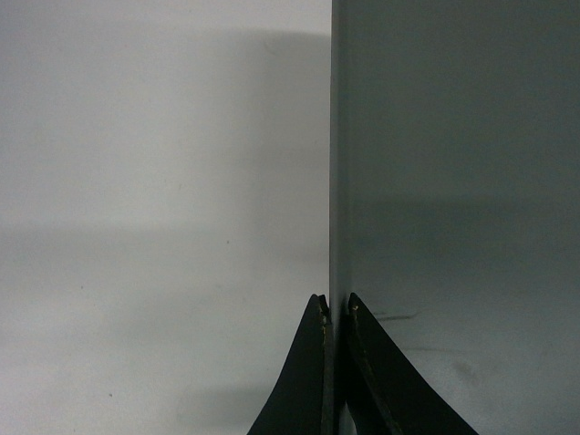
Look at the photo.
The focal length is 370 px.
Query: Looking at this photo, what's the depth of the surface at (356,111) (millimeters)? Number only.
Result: 134
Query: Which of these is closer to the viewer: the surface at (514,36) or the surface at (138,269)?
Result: surface at (514,36)
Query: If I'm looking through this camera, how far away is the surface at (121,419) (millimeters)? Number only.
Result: 171
